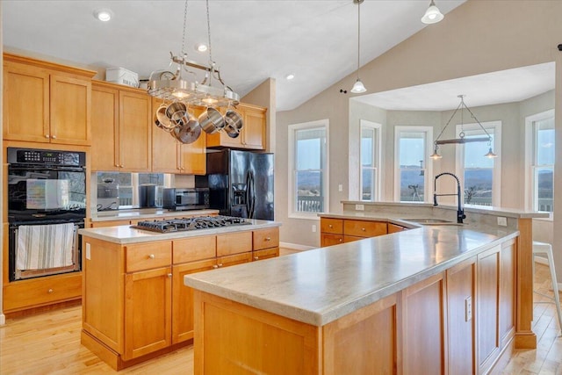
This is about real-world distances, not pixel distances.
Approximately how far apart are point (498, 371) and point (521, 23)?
413 cm

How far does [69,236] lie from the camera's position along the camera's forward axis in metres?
3.59

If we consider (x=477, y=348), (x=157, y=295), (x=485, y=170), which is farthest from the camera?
(x=485, y=170)

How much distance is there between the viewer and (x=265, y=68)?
527cm

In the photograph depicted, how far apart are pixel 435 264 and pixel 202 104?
1891 mm

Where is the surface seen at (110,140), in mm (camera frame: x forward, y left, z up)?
(4168, 1993, 543)

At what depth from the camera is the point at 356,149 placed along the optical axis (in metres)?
6.24

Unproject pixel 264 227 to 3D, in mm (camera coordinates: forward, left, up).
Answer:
(3213, 146, -355)

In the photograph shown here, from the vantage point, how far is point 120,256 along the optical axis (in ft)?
7.64

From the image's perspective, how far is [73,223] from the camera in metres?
3.63

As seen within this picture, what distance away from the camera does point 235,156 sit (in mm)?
4867

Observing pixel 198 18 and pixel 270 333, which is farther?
pixel 198 18

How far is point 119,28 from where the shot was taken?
3824mm

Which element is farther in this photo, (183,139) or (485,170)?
(485,170)

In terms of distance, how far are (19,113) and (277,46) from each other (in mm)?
3044

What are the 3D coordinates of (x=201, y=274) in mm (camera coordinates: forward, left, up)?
(1362, 303, -332)

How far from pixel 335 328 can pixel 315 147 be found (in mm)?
5770

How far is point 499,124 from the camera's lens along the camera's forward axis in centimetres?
637

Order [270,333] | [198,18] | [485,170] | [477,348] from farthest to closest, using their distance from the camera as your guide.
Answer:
[485,170] > [198,18] > [477,348] > [270,333]

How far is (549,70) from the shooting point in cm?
454

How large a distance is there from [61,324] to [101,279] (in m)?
1.12

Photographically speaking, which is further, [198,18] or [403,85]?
[403,85]

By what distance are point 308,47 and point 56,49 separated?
3071 mm
